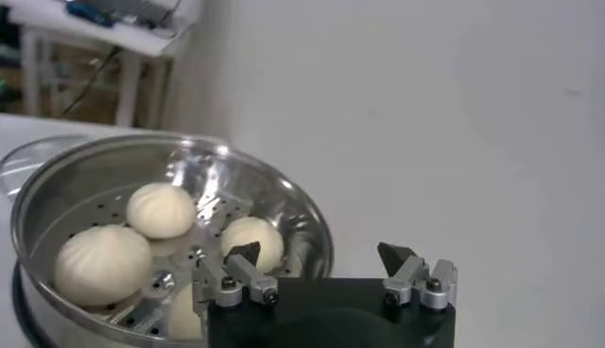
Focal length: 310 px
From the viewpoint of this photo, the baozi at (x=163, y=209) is 0.369 metres away.
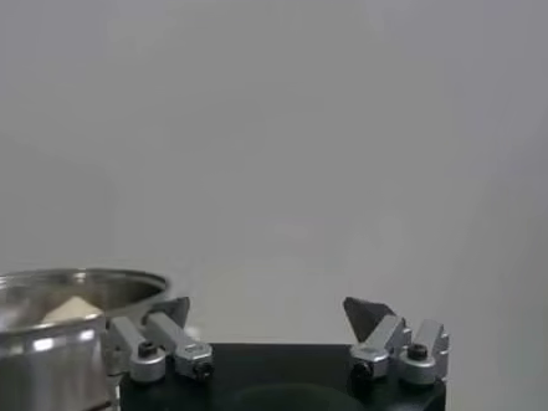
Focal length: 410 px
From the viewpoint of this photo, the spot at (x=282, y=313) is 0.605 metres away.
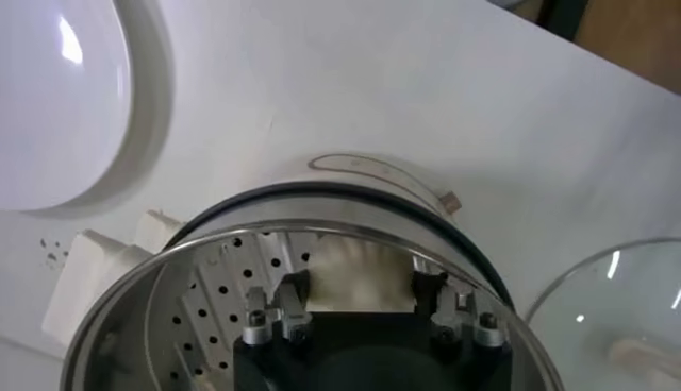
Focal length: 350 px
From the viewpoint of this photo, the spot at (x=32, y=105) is 0.370 metres away.
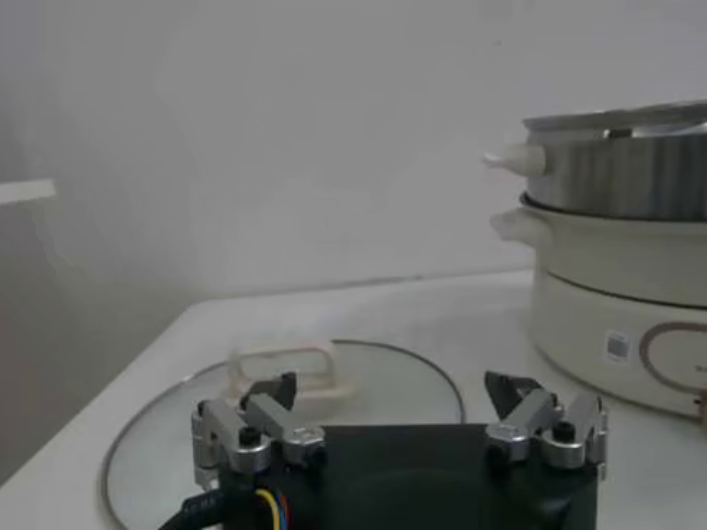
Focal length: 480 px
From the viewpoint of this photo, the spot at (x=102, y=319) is 0.775 metres away.
